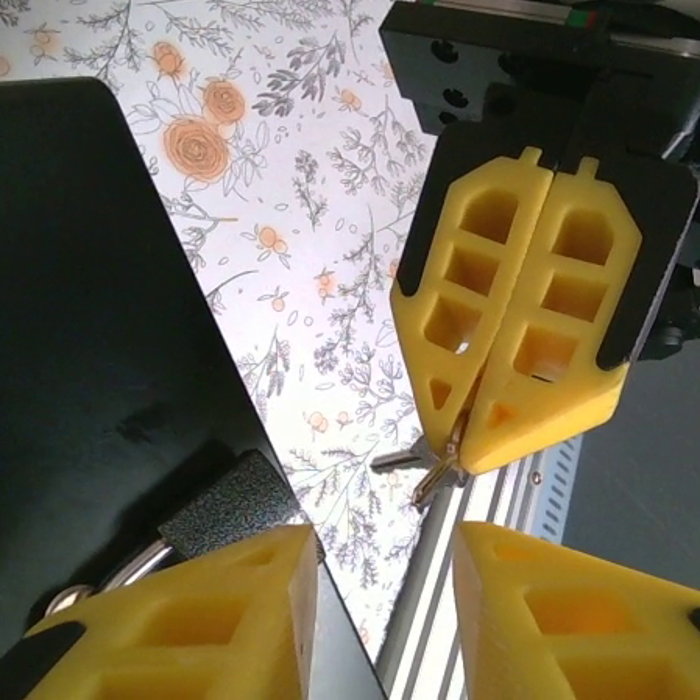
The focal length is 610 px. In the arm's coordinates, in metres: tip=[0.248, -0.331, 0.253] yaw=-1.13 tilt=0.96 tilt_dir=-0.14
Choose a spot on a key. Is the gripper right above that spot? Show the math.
Key: pixel (440, 470)
Spot straight below the gripper: (59, 530)
Error right in the image ~ 0.027 m
Error up in the image ~ 0.014 m
Image right, in the arm's axes = (cos(yaw), sin(yaw)) = (cos(-1.13), sin(-1.13)) = (0.427, -0.904)
Image up, in the arm's axes = (-sin(yaw), cos(yaw)) = (0.904, 0.427)
Move = error right * image right + error up * image up = 0.027 * (0.427, -0.904) + 0.014 * (0.904, 0.427) = (0.024, -0.018) m
New position = tip + move = (0.248, -0.331) + (0.024, -0.018) = (0.272, -0.349) m
Distance to move = sqrt(0.024**2 + (-0.018)**2) = 0.030 m
Lined up (within 0.02 m)? 0.030 >= 0.02, so no
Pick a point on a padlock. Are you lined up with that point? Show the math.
Padlock: pixel (226, 501)
Spot straight below the gripper: (59, 530)
Error right in the image ~ -0.004 m
Error up in the image ~ 0.008 m
Image right, in the arm's axes = (cos(yaw), sin(yaw)) = (cos(-1.13), sin(-1.13)) = (0.427, -0.904)
Image up, in the arm's axes = (-sin(yaw), cos(yaw)) = (0.904, 0.427)
Move = error right * image right + error up * image up = -0.004 * (0.427, -0.904) + 0.008 * (0.904, 0.427) = (0.006, 0.007) m
New position = tip + move = (0.248, -0.331) + (0.006, 0.007) = (0.254, -0.324) m
Distance to move = sqrt(0.006**2 + 0.007**2) = 0.009 m
Lined up (within 0.02 m)? 0.009 < 0.02, so yes
